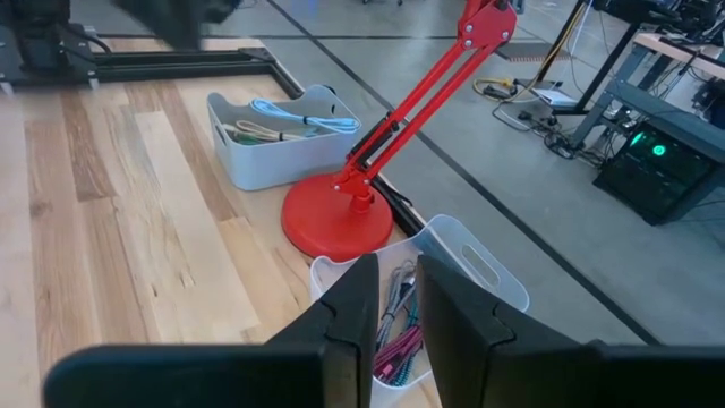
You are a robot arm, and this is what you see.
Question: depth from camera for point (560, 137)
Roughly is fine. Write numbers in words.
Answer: three hundred nine centimetres

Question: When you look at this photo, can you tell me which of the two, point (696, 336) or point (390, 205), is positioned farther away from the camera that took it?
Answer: point (696, 336)

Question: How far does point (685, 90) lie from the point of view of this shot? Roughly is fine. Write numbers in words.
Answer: two hundred ninety-three centimetres

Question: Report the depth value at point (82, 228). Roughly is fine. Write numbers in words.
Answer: forty-one centimetres

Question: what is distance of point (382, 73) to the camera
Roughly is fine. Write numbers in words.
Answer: three hundred thirty-five centimetres

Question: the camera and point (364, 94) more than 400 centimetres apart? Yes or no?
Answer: no

